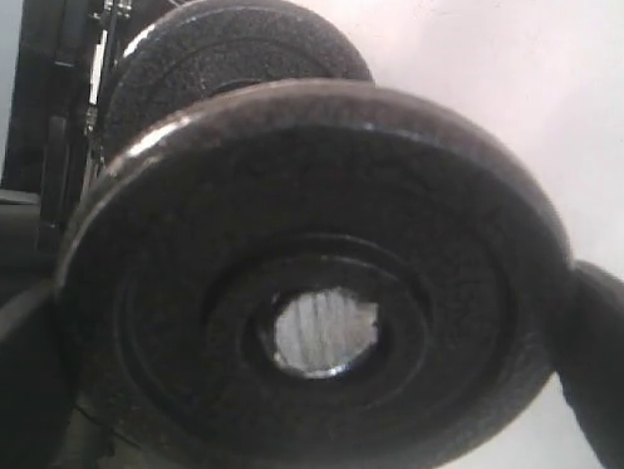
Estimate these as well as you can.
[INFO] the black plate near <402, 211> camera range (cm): 9.1
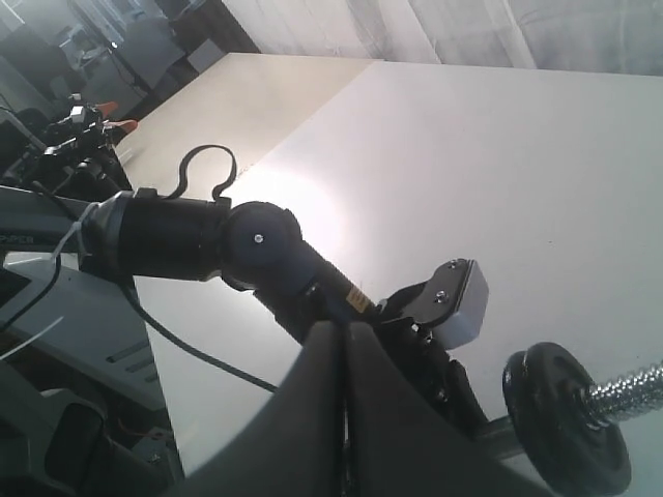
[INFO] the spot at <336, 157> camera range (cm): 100.6
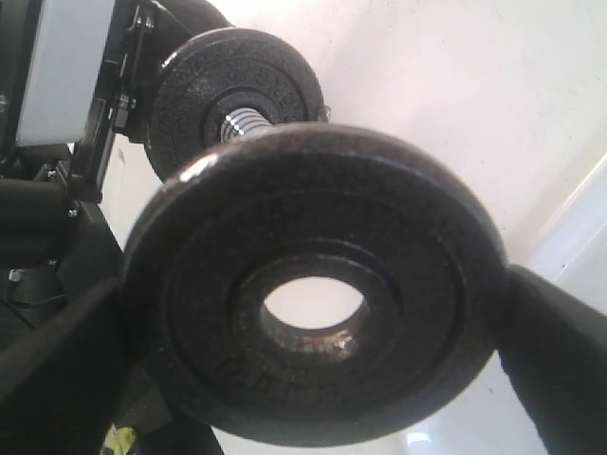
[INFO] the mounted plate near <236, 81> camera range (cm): 22.9
